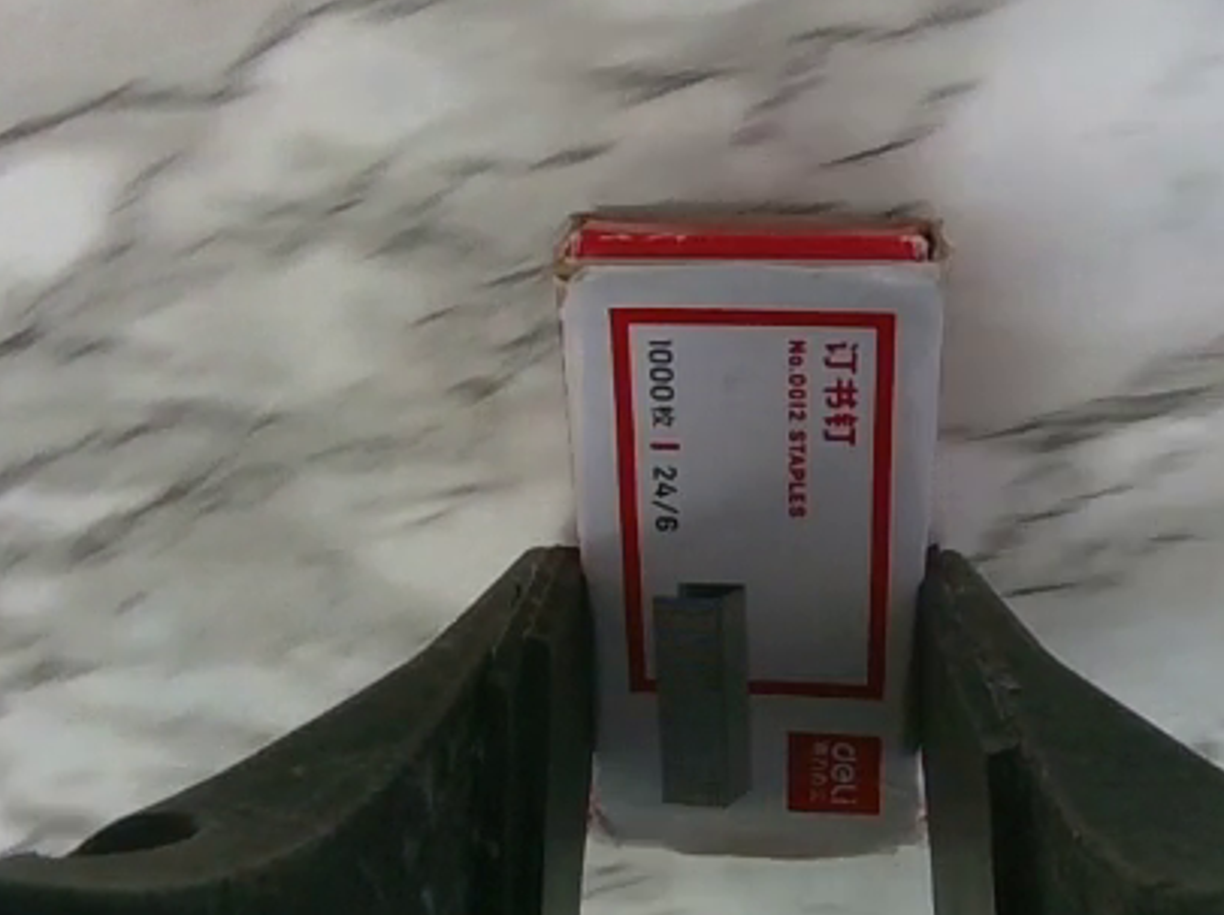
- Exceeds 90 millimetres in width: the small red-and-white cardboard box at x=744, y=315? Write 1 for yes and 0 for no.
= 0
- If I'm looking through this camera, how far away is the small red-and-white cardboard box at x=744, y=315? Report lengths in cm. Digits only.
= 12.7
